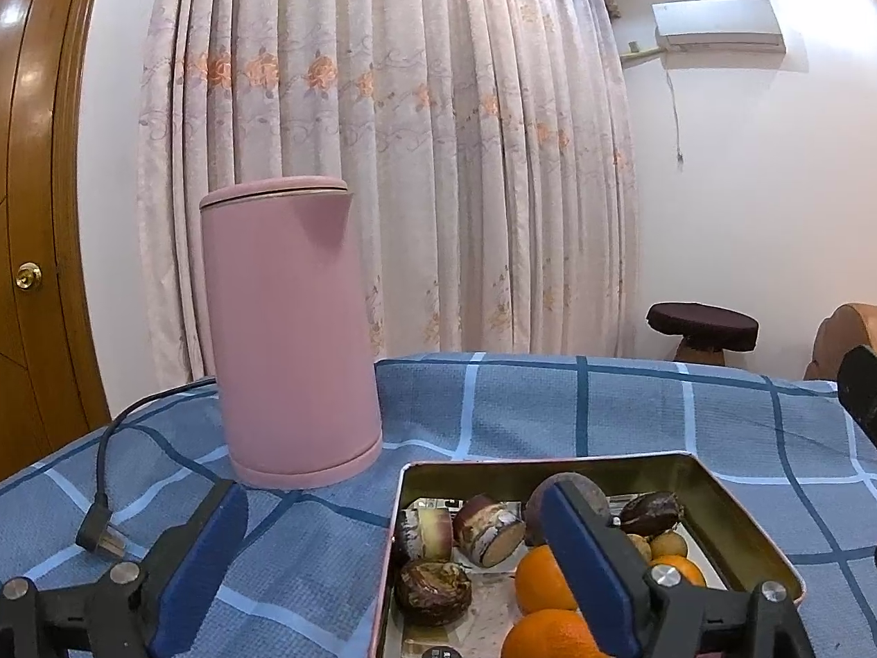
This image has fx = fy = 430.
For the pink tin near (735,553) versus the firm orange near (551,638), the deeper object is the pink tin.
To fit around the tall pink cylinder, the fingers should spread 12 cm.
